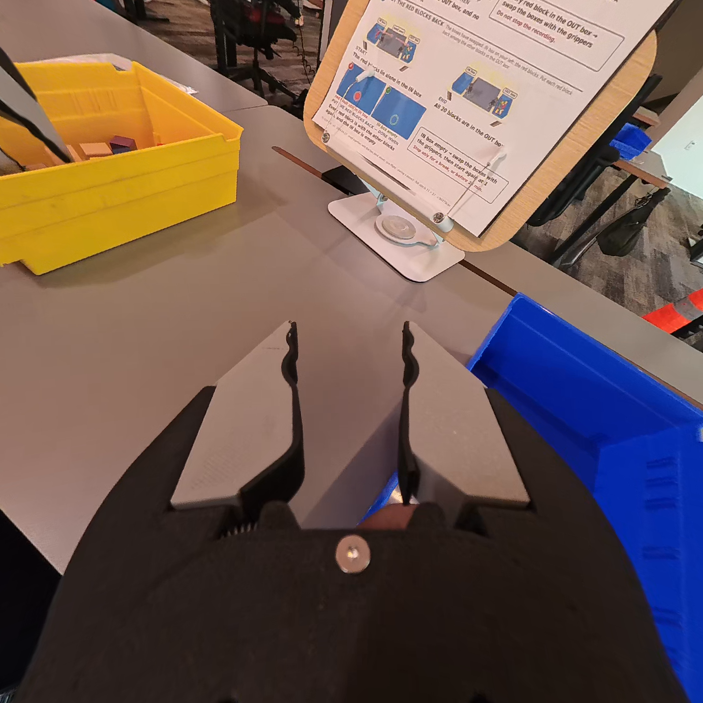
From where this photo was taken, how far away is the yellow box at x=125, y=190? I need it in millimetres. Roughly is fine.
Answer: 316 millimetres
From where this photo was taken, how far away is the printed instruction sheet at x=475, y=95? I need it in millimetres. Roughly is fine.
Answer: 322 millimetres
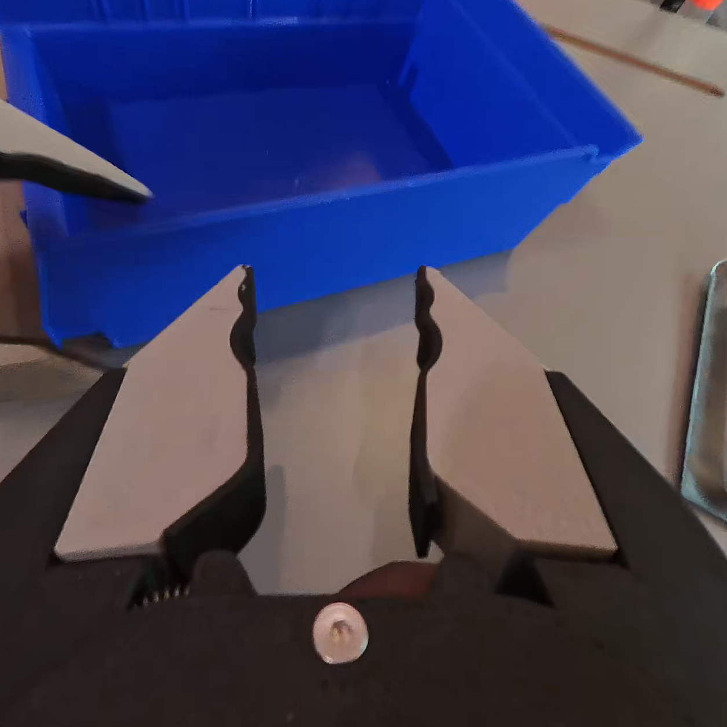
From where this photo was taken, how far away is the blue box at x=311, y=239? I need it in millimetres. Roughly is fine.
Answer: 197 millimetres
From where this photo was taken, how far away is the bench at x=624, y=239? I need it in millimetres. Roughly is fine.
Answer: 356 millimetres
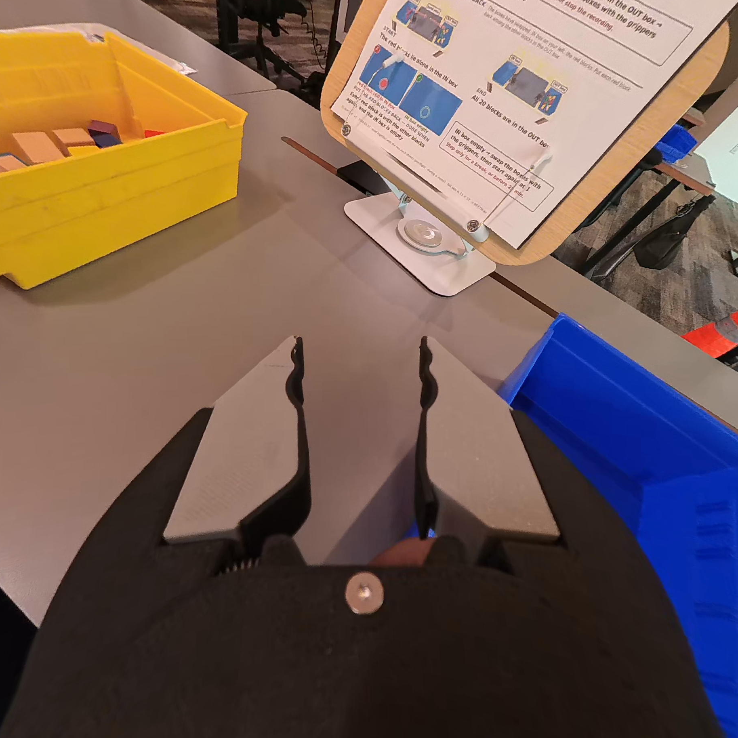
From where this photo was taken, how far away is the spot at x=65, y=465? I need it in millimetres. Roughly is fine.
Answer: 226 millimetres
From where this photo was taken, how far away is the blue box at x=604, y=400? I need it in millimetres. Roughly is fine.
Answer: 341 millimetres
